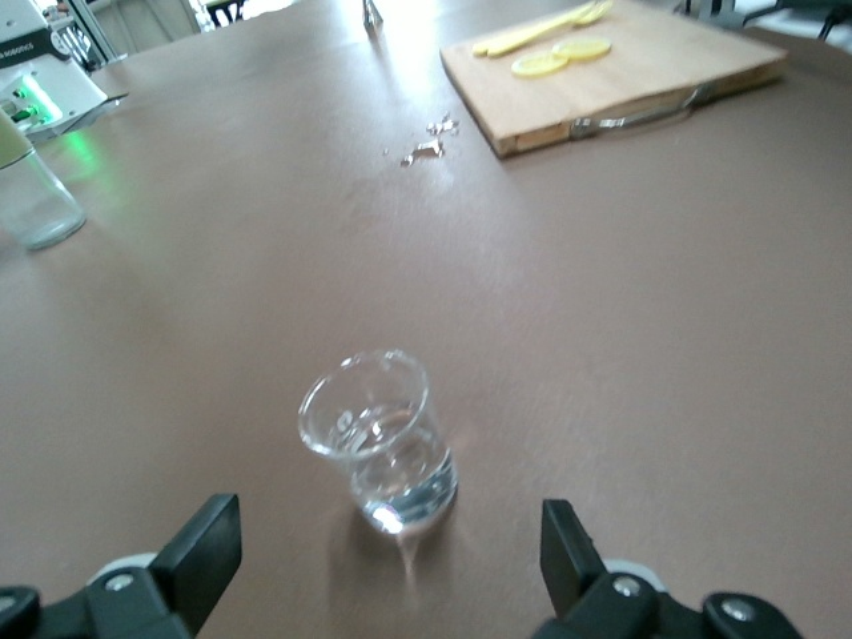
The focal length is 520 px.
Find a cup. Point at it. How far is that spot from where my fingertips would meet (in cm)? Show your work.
Where the fingertips would meet: pixel (395, 509), depth ≈ 16.4 cm
Cup: pixel (368, 420), depth ≈ 21.2 cm
Forward = object depth - fingertip depth = 21.2 - 16.4 = 4.8 cm
Right of the fingertips ≈ -1.4 cm
Down from the fingertips ≈ -1.9 cm
Total distance = sqrt(forward^2 + right^2 + down^2) = sqrt(4.8^2 + (-1.4)^2 + (-1.9)^2) = 5.3 cm
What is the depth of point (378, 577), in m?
0.194
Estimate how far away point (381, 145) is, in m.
0.515
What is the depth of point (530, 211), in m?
0.357
